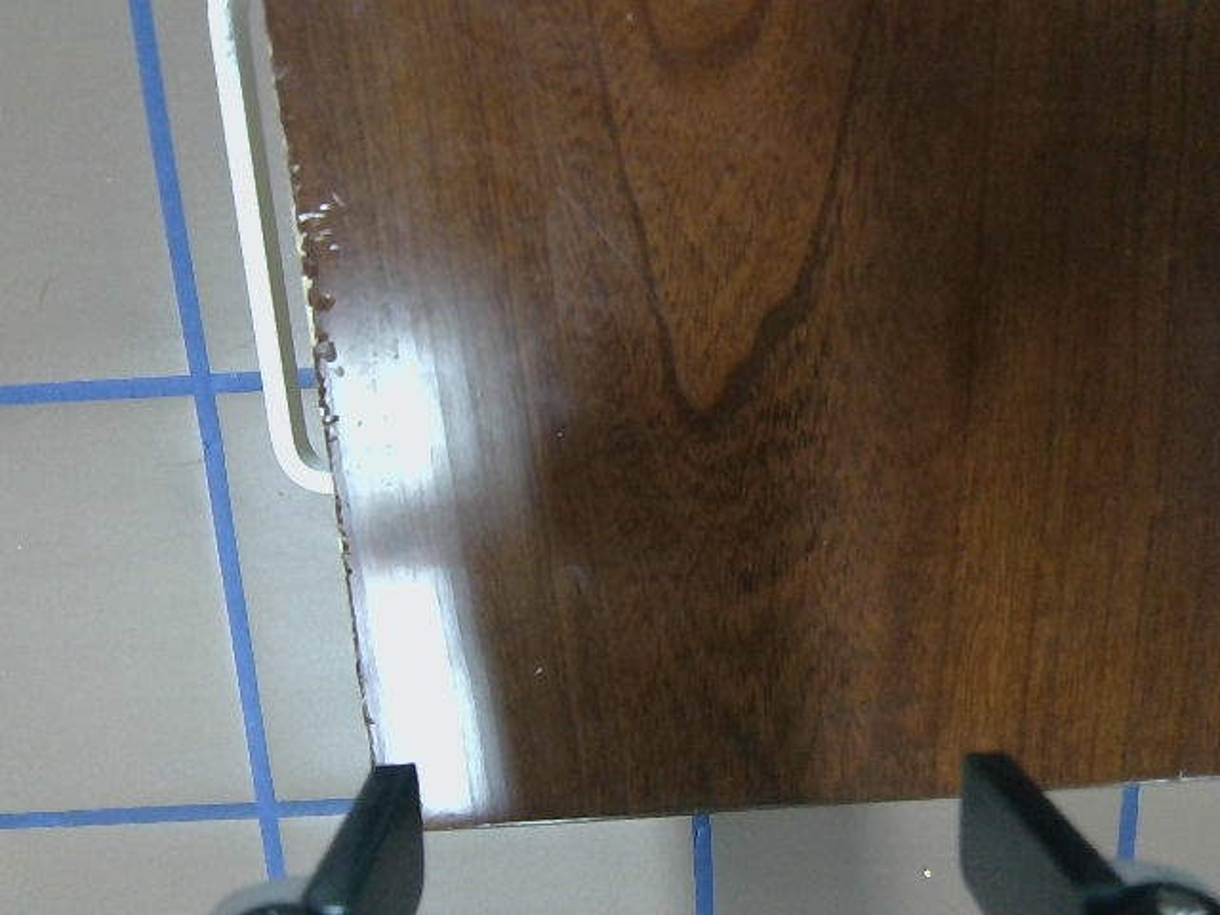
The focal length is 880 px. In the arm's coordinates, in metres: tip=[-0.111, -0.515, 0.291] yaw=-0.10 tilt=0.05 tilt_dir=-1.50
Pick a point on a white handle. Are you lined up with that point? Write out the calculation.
White handle: pixel (298, 458)
Where the gripper would land: (659, 618)
Error right in the image ≈ -0.115 m
Error up in the image ≈ 0.040 m
Image right, in the arm's axes = (cos(yaw), sin(yaw)) = (cos(-0.10), sin(-0.10)) = (0.995, -0.100)
Image up, in the arm's axes = (-sin(yaw), cos(yaw)) = (0.100, 0.995)
Move = error right × image right + error up × image up = -0.115 × (0.995, -0.100) + 0.040 × (0.100, 0.995) = (-0.110, 0.051) m
New position = tip + move = (-0.111, -0.515) + (-0.110, 0.051) = (-0.221, -0.464) m
Distance to move = √((-0.110)² + 0.051²) = 0.121 m
Lined up (within 0.02 m)? 0.121 ≥ 0.02, so no
